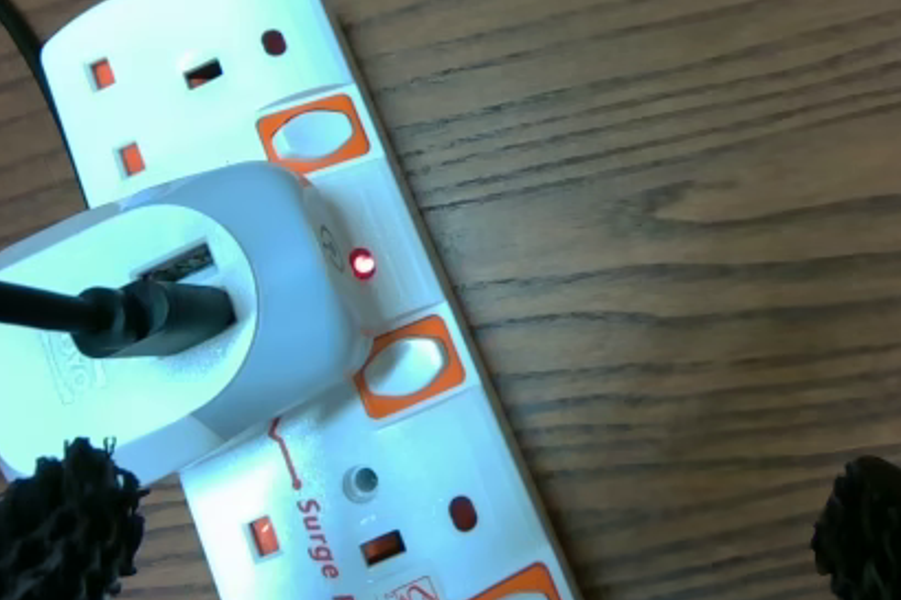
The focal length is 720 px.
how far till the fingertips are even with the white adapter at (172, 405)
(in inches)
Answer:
0.8 inches
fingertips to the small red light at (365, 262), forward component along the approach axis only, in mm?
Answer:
64 millimetres
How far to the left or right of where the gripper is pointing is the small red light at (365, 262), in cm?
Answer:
left by 2.8 centimetres
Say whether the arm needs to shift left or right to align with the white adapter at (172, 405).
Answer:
left
